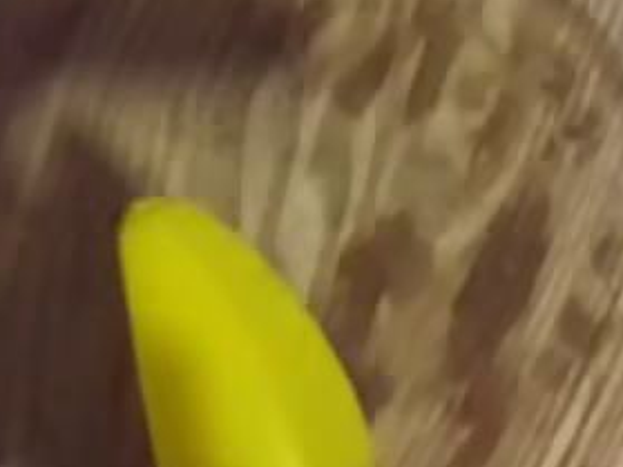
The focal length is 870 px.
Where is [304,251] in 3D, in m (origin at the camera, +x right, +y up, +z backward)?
(-0.002, -0.006, -0.282)

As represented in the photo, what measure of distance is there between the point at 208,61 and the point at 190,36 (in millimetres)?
10

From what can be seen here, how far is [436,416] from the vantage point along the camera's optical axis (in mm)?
285

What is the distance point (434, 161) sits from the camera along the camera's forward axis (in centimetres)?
28.3

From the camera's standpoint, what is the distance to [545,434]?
287 mm

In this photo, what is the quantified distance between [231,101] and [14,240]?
0.289ft

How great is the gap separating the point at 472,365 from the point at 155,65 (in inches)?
5.73

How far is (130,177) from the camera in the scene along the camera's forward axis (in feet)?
0.934

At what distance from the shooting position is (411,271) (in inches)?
11.17

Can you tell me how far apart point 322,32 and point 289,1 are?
0.015 m

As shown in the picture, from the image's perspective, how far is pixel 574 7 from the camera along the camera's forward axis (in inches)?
11.16

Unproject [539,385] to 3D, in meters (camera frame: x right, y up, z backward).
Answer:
(0.078, -0.052, -0.286)

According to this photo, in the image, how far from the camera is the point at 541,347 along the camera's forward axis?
0.286m

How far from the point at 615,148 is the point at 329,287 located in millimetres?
110

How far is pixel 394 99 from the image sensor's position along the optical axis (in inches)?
11.09

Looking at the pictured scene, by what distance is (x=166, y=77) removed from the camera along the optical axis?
28.1 cm

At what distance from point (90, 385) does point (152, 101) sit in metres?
0.101

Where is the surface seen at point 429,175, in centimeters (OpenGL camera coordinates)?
(3.9, 1.9, -28.3)
